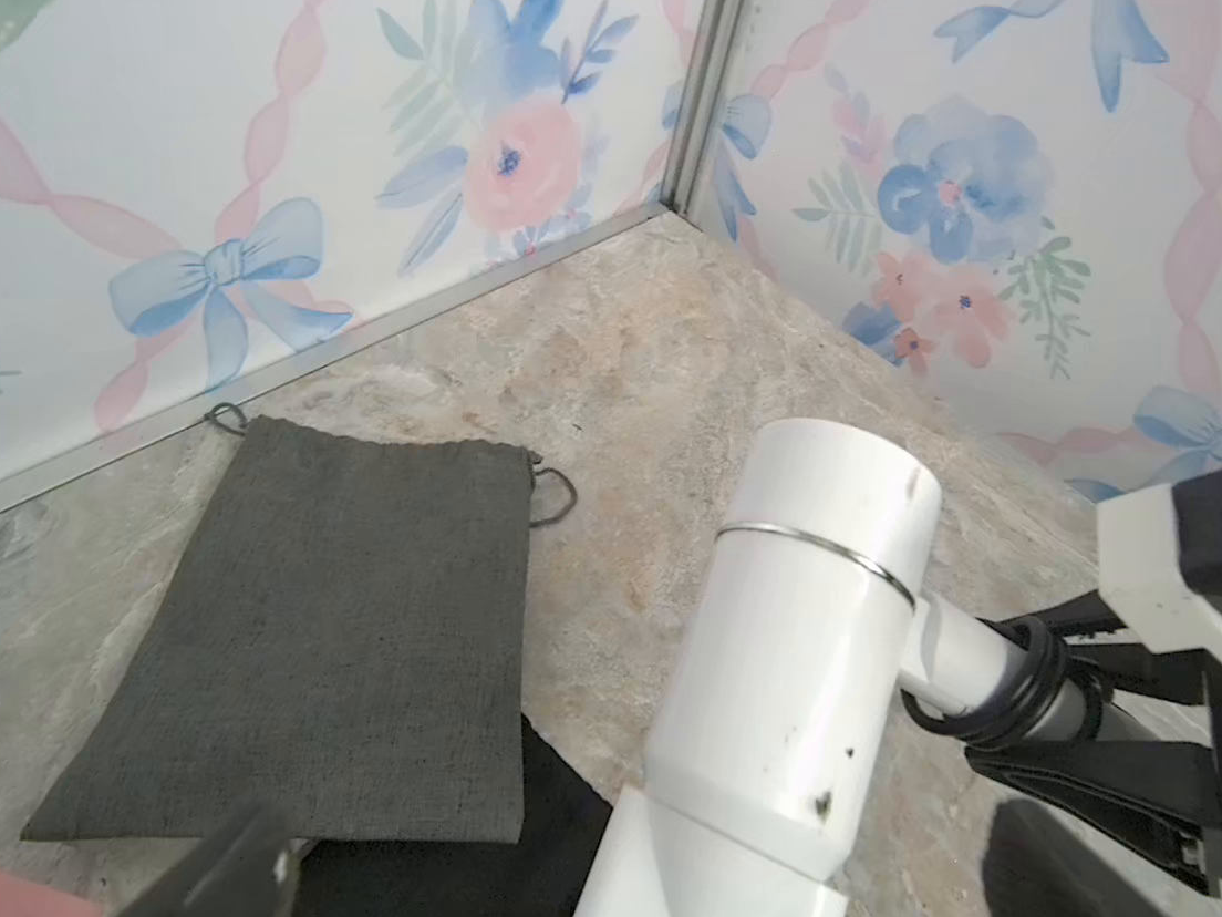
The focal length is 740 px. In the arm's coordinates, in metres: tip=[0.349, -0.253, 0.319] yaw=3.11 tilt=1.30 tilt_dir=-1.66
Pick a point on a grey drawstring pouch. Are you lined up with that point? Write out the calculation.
Grey drawstring pouch: pixel (320, 689)
Going straight down, the gripper lands: below the picture
Gap right in the picture: about -0.113 m
Gap up in the picture: about 0.155 m
Picture right, in the arm's axes = (cos(yaw), sin(yaw)) = (cos(3.11), sin(3.11)) = (-1.000, 0.032)
Picture up, in the arm's axes = (-sin(yaw), cos(yaw)) = (-0.032, -1.000)
Move = gap right * picture right + gap up * picture up = -0.113 * (-1.000, 0.032) + 0.155 * (-0.032, -1.000) = (0.108, -0.159) m
New position = tip + move = (0.349, -0.253) + (0.108, -0.159) = (0.457, -0.412) m
Distance to move = sqrt(0.108^2 + (-0.159)^2) = 0.192 m
Lined up (within 0.02 m)? 0.192 >= 0.02, so no
